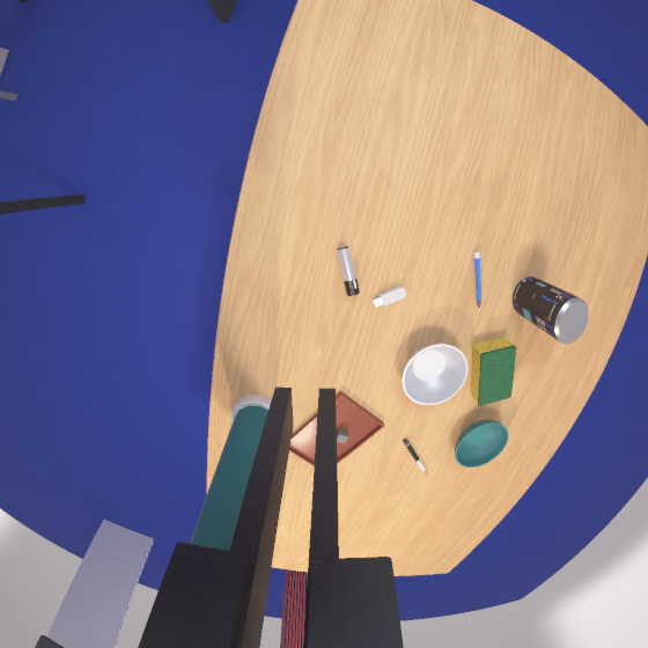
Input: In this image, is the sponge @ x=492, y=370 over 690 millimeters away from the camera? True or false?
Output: False.
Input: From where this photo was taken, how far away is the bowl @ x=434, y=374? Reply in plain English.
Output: Close to 490 millimeters.
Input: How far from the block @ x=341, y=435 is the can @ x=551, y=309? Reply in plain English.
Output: 375 millimeters or so.
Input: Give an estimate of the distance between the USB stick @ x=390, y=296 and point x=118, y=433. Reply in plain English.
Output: About 2057 millimeters.
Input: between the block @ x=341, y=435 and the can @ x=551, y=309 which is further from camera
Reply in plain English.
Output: That's the block.
